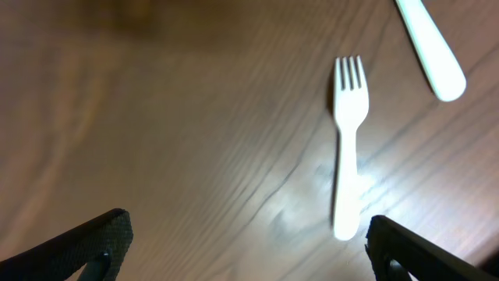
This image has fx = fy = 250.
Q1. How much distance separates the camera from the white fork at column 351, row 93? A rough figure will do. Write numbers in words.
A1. nineteen centimetres

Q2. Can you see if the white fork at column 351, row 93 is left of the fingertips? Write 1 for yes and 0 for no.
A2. 0

